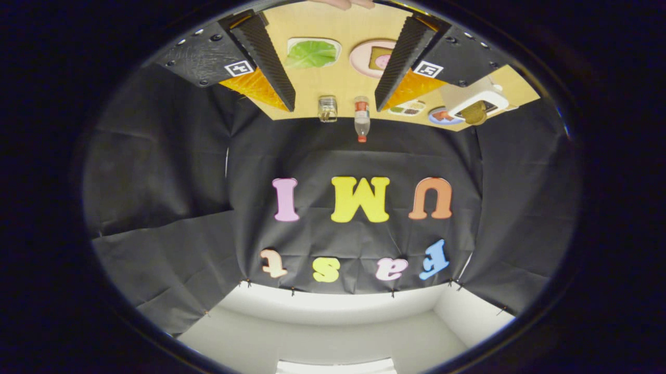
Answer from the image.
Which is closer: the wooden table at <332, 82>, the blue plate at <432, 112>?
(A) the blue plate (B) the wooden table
(B) the wooden table
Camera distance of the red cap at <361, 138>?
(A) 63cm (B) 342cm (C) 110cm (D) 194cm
(A) 63cm
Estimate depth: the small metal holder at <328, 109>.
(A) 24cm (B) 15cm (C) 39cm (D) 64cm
(D) 64cm
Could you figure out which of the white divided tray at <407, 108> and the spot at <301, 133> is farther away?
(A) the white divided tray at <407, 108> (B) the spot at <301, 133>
(B) the spot at <301, 133>
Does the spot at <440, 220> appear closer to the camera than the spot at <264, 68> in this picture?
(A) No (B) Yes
(A) No
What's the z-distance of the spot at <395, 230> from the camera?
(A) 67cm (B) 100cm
(B) 100cm
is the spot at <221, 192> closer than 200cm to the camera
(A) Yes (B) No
(A) Yes
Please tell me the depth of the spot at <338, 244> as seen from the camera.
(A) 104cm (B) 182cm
(A) 104cm
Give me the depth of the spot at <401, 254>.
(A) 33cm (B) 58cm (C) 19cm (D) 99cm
(D) 99cm
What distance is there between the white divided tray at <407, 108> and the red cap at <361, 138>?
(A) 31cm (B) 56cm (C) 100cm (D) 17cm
(A) 31cm
